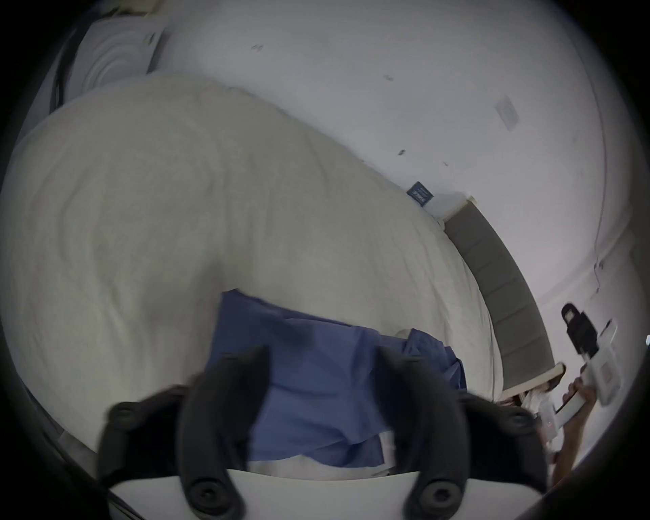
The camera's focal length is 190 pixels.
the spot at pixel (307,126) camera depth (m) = 0.734
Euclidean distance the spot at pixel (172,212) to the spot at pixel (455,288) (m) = 0.870
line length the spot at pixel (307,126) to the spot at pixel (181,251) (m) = 0.820
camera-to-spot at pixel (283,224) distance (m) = 0.296
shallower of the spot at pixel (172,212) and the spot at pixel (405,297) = spot at pixel (172,212)
